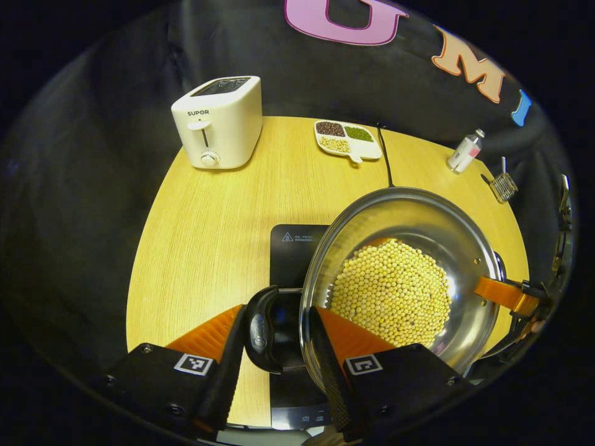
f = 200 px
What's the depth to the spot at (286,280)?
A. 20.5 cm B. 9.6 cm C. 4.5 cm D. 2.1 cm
A
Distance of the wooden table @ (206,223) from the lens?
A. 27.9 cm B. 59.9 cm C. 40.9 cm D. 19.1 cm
A
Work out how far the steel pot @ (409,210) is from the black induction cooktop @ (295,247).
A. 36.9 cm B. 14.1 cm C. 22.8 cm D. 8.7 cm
B
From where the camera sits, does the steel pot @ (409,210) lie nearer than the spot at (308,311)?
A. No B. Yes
A
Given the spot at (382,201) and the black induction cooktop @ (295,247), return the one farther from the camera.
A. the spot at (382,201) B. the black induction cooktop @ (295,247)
B
